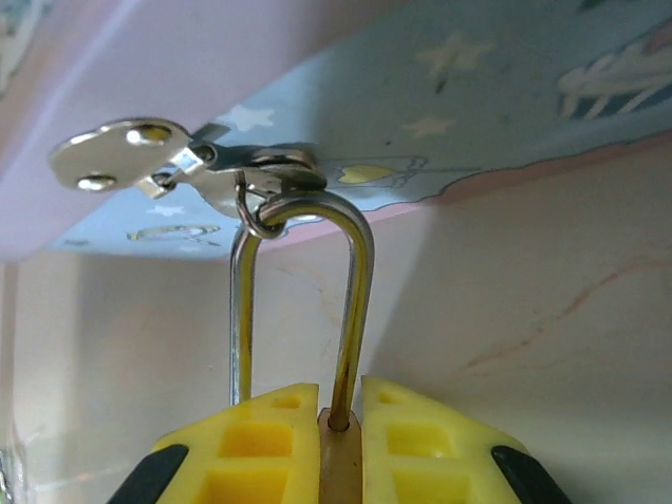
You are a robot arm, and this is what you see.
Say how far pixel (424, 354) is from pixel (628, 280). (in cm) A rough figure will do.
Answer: roughly 4 centimetres
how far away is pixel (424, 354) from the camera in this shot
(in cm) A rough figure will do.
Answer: roughly 9 centimetres
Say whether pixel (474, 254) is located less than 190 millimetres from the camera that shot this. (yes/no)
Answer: yes
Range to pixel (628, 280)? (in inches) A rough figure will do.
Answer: roughly 3 inches
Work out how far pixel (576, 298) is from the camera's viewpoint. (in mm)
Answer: roughly 73 millimetres
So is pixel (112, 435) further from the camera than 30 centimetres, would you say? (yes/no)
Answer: no
